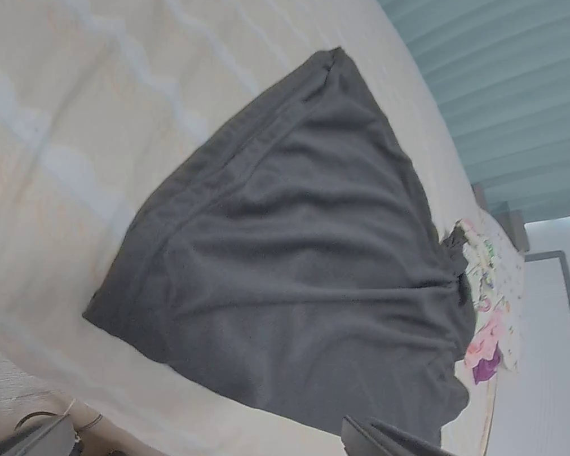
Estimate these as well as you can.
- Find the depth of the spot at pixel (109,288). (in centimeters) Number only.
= 9.9
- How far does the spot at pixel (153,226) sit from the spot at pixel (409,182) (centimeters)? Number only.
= 40.1
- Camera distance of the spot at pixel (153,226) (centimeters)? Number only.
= 12.3
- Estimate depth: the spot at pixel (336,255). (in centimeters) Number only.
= 22.8
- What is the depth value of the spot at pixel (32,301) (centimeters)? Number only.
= 8.4
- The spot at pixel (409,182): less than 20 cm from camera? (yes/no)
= No.
